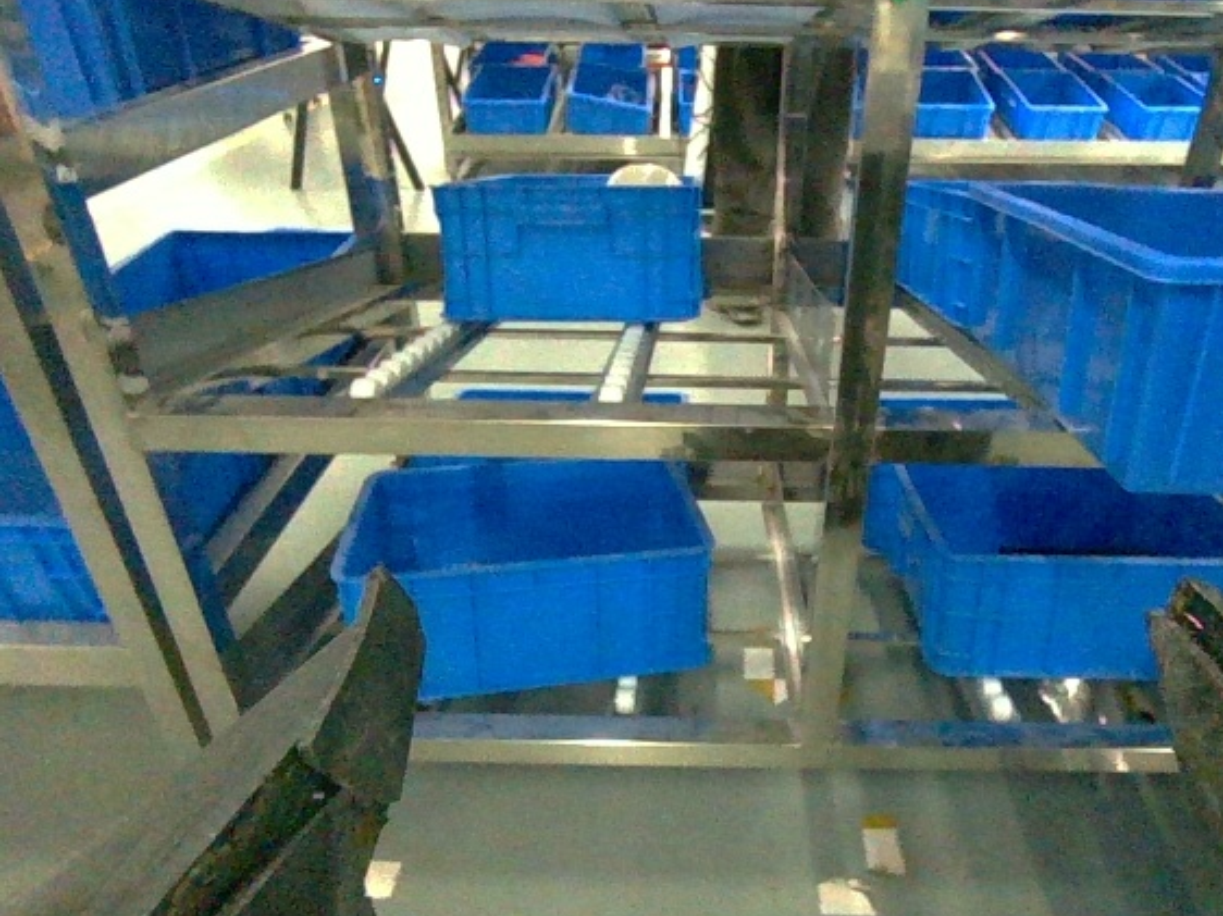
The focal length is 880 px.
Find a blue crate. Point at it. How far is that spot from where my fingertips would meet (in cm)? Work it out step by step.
Where the fingertips would meet: pixel (791, 621), depth ≈ 10.0 cm
Blue crate: pixel (538, 244), depth ≈ 103.9 cm
Ahead = object depth - fingertip depth = 103.9 - 10.0 = 93.9 cm
Right of the fingertips ≈ -21.8 cm
Down from the fingertips ≈ -23.5 cm
Total distance = √(ahead² + right² + down²) = √(93.9² + (-21.8)² + (-23.5)²) = 99.2 cm
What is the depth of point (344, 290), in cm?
128.6
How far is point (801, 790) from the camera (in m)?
1.246
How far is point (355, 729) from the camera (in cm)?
8.5
